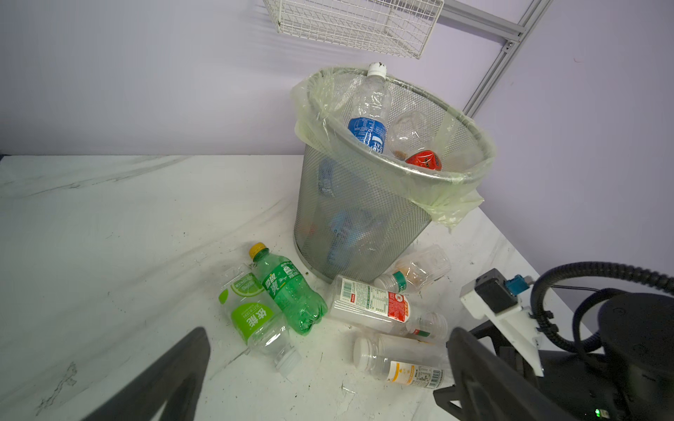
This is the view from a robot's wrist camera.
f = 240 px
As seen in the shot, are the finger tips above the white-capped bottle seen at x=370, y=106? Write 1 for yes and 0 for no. 0.
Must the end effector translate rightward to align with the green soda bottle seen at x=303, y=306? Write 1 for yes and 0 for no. 0
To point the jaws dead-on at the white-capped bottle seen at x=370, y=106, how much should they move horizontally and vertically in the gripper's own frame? To line the gripper up with the white-capped bottle seen at x=370, y=106 in its own frame, it should move 79 mm to the right and 48 mm up.
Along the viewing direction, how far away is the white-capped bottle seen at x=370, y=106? 432 mm from the camera.
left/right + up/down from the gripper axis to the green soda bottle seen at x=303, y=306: The sideways and vertical offset from the gripper's axis to the green soda bottle seen at x=303, y=306 is 38 mm to the left and 196 mm down.
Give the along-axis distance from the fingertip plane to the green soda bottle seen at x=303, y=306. About 195 mm along the axis.
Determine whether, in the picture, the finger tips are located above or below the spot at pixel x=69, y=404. In the picture, the finger tips are above the spot at pixel x=69, y=404.
